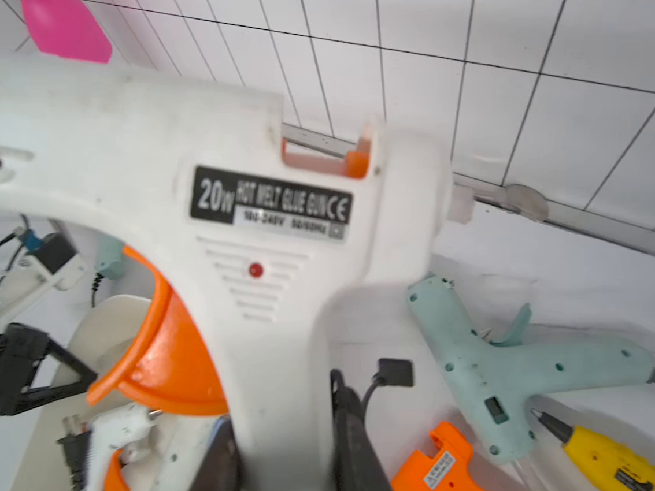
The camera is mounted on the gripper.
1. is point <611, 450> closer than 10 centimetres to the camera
no
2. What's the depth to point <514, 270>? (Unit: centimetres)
I'd say 40.4 centimetres.
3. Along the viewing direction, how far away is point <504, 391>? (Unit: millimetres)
Estimated at 329 millimetres.
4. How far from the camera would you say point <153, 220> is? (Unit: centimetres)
It's 6.5 centimetres away.
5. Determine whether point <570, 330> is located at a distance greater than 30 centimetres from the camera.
yes
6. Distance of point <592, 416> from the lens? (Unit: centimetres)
Maybe 34.5 centimetres.
